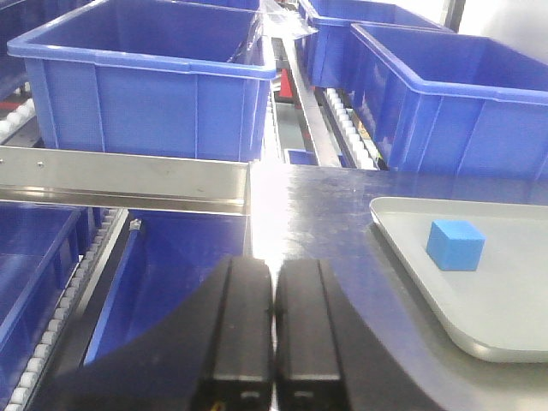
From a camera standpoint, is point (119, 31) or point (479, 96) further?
point (119, 31)

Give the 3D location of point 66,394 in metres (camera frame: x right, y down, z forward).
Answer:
(-0.029, 0.030, 0.062)

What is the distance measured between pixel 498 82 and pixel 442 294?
0.702 metres

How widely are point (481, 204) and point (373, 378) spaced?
0.506 meters

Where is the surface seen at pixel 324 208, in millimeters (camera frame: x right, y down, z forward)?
(69, 24, 499)

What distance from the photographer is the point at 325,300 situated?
0.100 meters

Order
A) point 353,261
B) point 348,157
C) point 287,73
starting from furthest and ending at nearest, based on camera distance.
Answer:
point 287,73
point 348,157
point 353,261

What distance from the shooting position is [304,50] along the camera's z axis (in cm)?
106.0

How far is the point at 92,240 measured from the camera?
4.249ft

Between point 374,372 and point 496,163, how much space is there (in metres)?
0.676

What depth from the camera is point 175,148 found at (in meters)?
0.617

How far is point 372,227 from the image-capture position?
0.467m

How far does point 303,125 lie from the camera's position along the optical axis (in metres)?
0.804

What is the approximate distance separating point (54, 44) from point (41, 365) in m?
0.713

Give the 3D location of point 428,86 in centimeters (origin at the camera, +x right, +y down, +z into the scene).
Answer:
(21.8, -13.6, 57.6)

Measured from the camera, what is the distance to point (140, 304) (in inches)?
43.24

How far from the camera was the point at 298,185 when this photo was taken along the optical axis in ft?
1.806

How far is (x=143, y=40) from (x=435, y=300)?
32.13 inches

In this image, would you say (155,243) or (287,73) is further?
(155,243)

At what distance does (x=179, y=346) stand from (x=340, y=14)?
126.6 cm

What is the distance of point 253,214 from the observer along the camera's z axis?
0.469m

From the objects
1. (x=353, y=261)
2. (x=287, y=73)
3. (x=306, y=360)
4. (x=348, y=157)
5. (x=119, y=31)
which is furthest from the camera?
(x=287, y=73)

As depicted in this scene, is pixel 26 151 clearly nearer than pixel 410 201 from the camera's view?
No
